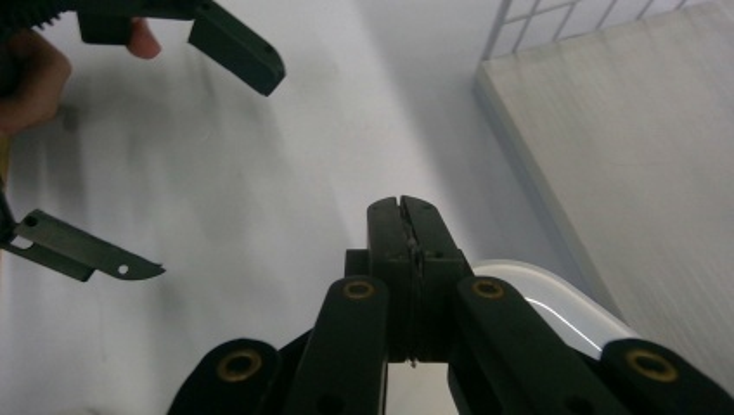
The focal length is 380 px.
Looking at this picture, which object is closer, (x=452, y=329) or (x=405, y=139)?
(x=452, y=329)

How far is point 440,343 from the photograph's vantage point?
3.08 inches

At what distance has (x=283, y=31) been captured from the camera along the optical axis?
0.719 feet

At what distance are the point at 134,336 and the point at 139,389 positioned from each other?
0.022 m

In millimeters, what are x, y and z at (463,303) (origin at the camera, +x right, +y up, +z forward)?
(18, -18, 69)

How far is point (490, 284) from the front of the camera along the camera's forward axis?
0.241 ft

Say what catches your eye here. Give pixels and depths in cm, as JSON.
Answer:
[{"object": "white plastic container", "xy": [554, 298], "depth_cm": 15.7}]

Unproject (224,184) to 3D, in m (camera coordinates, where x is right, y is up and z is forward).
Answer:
(-0.070, 0.011, 0.184)

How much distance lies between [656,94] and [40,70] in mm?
283

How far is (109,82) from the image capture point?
20.6 centimetres

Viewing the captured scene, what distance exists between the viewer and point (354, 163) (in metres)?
0.188

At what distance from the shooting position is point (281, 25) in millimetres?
221

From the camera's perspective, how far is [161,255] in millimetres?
172

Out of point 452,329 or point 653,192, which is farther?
point 653,192

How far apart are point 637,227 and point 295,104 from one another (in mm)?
170

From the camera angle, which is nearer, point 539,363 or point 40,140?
point 539,363

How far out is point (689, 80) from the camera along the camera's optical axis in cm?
18.4

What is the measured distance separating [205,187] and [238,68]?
0.197 ft
